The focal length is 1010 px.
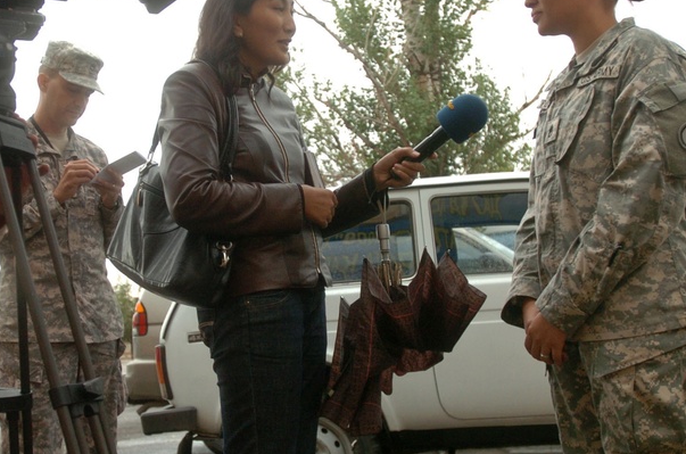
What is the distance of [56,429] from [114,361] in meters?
0.37

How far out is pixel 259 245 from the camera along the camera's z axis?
2.65 metres

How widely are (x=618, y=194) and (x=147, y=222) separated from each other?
4.05 feet

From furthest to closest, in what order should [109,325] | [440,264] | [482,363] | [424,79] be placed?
[424,79], [482,363], [109,325], [440,264]

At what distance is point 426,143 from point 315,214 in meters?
0.37

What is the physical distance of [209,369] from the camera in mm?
5527

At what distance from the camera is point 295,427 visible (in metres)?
2.63

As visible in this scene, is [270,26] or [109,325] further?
[109,325]

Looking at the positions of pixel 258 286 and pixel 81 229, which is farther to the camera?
pixel 81 229

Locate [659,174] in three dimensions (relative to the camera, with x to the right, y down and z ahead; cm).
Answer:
(79, -13, 259)

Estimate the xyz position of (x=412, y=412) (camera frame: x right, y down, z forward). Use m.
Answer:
(0.36, 0.98, 5.38)

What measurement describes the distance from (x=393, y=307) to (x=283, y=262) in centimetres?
41

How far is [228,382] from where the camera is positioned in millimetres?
2601

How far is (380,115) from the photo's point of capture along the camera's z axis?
17080 mm

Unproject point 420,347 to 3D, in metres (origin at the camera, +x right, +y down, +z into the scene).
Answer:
(0.22, 0.35, 2.93)

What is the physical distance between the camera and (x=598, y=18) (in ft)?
9.76

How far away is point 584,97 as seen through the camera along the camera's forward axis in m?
2.83

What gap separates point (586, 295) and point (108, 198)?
2.03 meters

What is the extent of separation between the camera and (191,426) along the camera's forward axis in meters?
5.50

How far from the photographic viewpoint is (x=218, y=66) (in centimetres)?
275

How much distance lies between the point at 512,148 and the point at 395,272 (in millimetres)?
14219

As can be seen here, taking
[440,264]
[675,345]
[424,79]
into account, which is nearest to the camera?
[675,345]

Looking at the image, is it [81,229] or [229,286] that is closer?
[229,286]
